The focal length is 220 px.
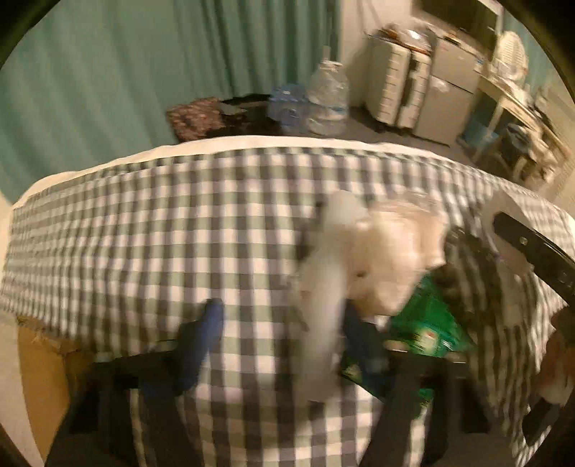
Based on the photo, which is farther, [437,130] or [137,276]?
[437,130]

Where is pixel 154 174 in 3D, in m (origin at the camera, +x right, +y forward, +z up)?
(-0.099, 0.149, 0.057)

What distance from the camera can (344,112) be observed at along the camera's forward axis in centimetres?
103.4

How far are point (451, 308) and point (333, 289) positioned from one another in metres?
0.079

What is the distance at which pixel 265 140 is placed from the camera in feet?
0.551

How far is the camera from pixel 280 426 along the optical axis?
0.086m

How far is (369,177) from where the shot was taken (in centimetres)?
14.2

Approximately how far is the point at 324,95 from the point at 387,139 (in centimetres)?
50.8

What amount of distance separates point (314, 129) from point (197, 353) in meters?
1.284

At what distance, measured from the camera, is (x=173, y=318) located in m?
0.114

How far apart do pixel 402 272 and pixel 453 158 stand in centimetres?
164.4

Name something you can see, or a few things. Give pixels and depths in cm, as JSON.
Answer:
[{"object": "white bag", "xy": [359, 258], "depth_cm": 10.0}, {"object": "green packet", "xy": [428, 323], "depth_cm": 9.3}]

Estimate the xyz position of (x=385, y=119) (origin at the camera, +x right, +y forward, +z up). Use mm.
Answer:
(664, 1099, 788)

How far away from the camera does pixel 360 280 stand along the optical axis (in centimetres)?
10.0

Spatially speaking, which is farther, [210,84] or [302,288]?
[210,84]

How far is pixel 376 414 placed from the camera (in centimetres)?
8.7

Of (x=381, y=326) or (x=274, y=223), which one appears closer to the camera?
(x=381, y=326)

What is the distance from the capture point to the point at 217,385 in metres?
0.097
